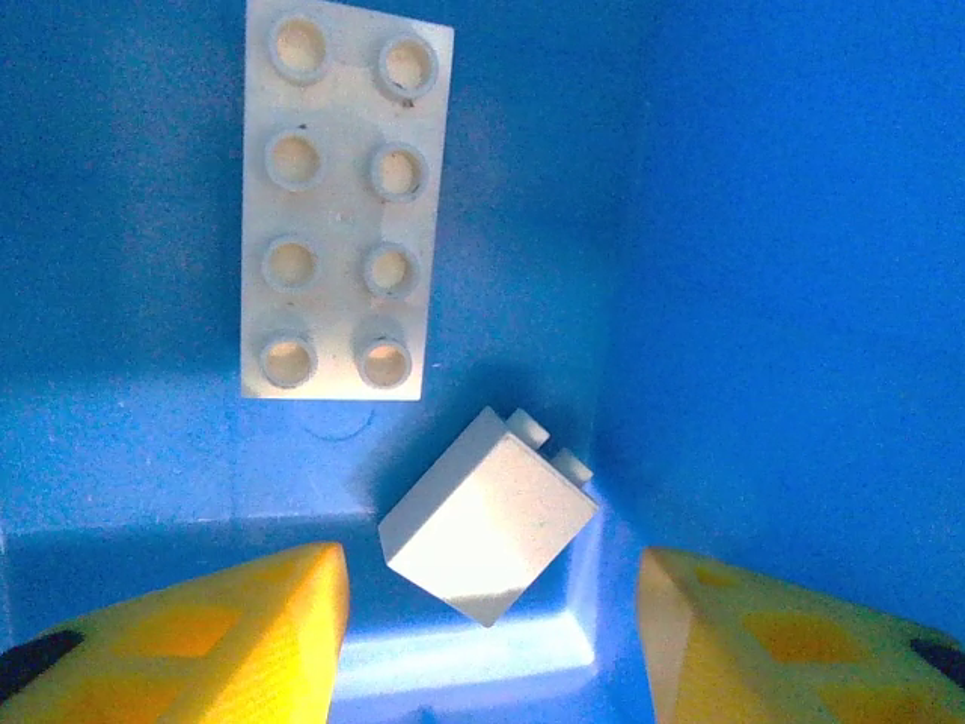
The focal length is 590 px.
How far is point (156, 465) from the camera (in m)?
0.117
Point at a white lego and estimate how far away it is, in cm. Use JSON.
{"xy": [493, 512], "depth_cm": 12.6}
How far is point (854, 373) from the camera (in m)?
0.079
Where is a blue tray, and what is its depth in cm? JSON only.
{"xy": [701, 257], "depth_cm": 10.8}
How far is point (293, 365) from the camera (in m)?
0.101
